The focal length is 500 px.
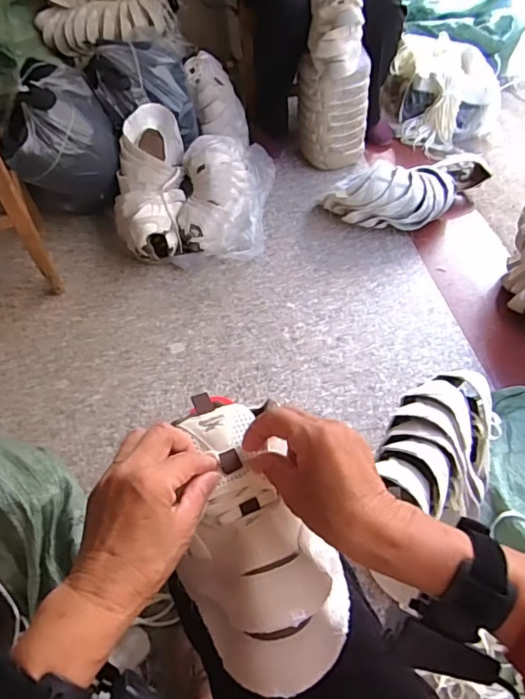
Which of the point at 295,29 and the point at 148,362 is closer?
the point at 148,362

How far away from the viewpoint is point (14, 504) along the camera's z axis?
2.406 feet

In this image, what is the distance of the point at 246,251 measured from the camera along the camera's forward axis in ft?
4.16

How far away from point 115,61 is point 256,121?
1.535 feet

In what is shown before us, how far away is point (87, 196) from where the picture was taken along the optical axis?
128.3cm

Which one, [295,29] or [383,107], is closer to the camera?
[295,29]

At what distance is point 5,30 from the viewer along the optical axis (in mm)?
1459

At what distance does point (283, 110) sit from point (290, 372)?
0.90 meters

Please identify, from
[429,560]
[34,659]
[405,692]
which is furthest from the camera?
[405,692]

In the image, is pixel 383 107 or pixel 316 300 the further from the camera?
pixel 383 107

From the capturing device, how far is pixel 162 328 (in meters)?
1.14

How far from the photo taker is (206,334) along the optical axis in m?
1.12

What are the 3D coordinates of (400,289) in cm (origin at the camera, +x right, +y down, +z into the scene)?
(33.1, -14.4, 120.2)

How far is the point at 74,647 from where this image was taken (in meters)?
0.28

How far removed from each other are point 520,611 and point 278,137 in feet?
4.97

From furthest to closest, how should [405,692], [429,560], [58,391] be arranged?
[58,391] → [405,692] → [429,560]

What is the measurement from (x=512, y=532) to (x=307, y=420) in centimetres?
64.1

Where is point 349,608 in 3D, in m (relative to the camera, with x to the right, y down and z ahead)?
(0.066, 0.197, 0.379)

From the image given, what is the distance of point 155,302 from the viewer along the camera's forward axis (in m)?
1.19

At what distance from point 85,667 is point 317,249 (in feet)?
3.74

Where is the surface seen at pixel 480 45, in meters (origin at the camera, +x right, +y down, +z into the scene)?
(0.772, -1.080, 1.767)

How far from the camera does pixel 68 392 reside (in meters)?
1.05

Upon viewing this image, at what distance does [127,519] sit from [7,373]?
896 mm
